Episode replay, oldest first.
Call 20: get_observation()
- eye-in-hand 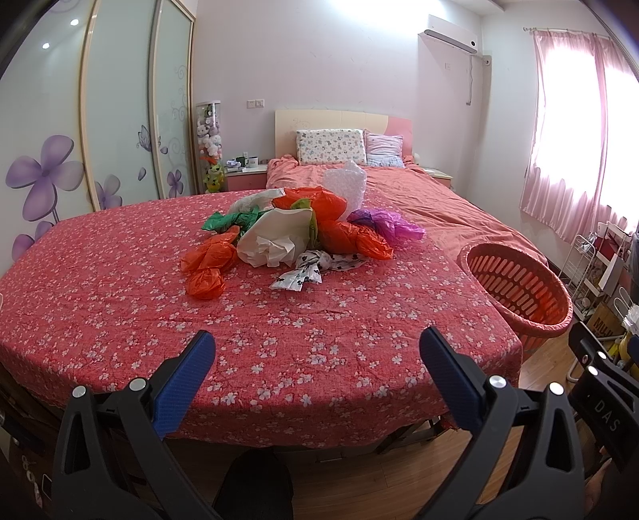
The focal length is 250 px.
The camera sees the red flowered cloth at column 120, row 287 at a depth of 27.1 centimeters.
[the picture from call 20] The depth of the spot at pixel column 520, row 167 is 192.0 centimeters.
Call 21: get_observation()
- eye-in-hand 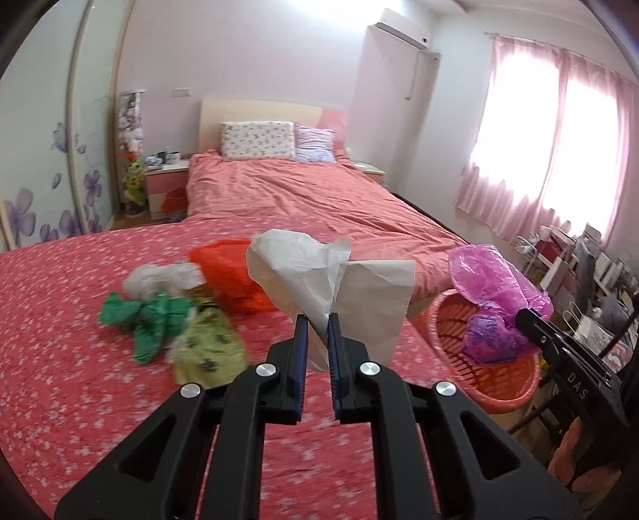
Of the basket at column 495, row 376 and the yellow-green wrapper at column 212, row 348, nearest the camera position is the yellow-green wrapper.
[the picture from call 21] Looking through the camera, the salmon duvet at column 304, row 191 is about 148.0 centimeters away.
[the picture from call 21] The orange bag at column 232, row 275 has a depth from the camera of 28.2 centimeters.
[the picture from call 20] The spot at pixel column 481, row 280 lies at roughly 49.2 centimeters from the camera.
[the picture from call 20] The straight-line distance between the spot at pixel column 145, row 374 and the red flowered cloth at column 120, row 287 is 17.2 centimeters.
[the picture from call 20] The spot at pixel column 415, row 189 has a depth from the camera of 169.3 centimeters.
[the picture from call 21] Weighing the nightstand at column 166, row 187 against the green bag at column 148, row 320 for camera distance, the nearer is the green bag.
